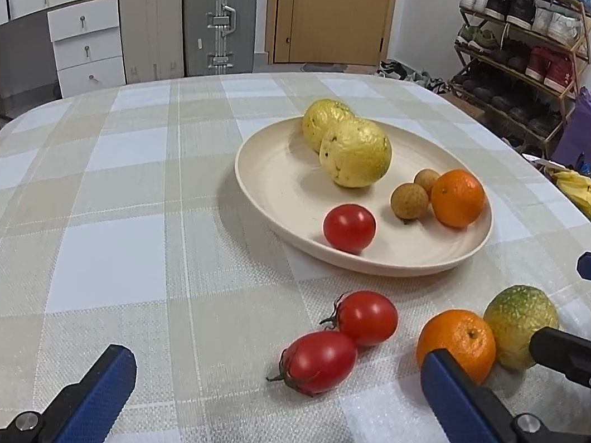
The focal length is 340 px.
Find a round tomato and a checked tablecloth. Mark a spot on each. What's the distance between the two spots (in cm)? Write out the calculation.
Round tomato: at (368, 318), depth ≈ 18.5 cm
Checked tablecloth: at (109, 257), depth ≈ 23.9 cm
Gap across the image ≈ 18.2 cm
Depth gap = 23.9 − 18.5 = 5.4 cm
Total distance = √(gap across the image² + depth gap²) = √(18.2² + 5.4²) = 19.0 cm
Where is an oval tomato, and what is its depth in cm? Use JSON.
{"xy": [319, 363], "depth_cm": 16.5}
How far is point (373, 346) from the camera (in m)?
0.201
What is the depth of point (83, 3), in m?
1.227
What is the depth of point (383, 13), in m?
2.340
